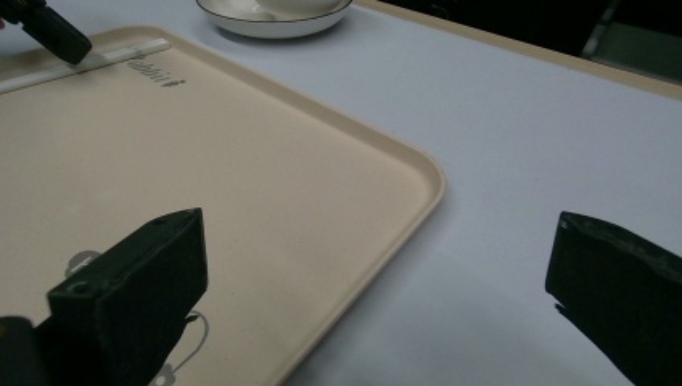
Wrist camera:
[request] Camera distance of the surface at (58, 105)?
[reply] approximately 27.9 cm
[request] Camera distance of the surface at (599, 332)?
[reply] approximately 7.9 cm
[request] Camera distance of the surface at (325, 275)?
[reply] approximately 17.7 cm
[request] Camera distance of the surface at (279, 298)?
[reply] approximately 16.8 cm
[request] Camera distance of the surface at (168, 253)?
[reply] approximately 7.1 cm
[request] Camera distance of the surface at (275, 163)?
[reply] approximately 23.3 cm
